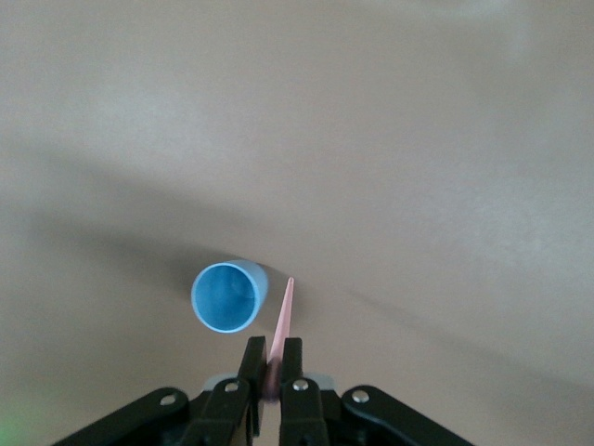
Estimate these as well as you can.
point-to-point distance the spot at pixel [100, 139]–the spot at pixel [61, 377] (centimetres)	36.7
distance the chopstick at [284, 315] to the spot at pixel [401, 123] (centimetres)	34.3
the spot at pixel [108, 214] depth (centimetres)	52.3
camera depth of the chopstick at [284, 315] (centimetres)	21.2
